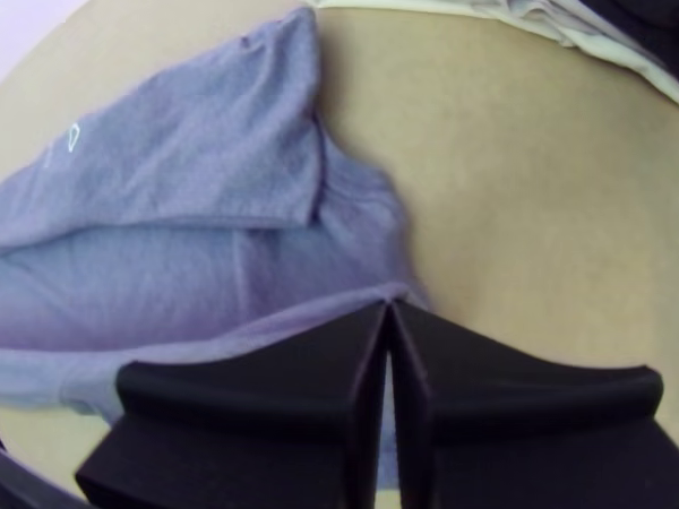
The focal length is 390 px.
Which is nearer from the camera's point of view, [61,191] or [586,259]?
[586,259]

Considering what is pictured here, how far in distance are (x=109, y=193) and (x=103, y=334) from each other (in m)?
0.095

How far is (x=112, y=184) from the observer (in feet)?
0.718

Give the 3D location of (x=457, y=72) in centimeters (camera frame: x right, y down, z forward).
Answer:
(7.0, -10.9, 20.8)

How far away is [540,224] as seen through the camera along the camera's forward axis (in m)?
0.187

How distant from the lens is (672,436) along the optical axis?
15.0cm

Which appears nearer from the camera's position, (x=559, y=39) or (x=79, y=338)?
(x=559, y=39)

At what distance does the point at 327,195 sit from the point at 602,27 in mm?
192

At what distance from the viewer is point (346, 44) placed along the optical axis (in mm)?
226

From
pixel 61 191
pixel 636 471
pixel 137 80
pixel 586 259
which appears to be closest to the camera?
pixel 636 471

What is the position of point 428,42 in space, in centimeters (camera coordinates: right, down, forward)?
(5.4, -13.4, 21.5)

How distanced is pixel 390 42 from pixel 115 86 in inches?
8.94

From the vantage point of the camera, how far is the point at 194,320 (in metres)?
0.218

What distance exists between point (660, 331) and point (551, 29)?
197 millimetres

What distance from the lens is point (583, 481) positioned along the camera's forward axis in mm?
30

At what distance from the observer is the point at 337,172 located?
20.6 cm

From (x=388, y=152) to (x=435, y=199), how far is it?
0.038 meters

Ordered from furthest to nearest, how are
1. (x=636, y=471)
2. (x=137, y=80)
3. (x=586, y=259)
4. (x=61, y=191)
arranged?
(x=137, y=80)
(x=61, y=191)
(x=586, y=259)
(x=636, y=471)

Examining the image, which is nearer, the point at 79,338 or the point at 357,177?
the point at 357,177

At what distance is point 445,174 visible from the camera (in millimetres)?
202

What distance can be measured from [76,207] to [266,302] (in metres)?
0.153

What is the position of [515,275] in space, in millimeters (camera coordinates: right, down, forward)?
(90, 12, 187)

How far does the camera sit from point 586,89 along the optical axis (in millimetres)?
190
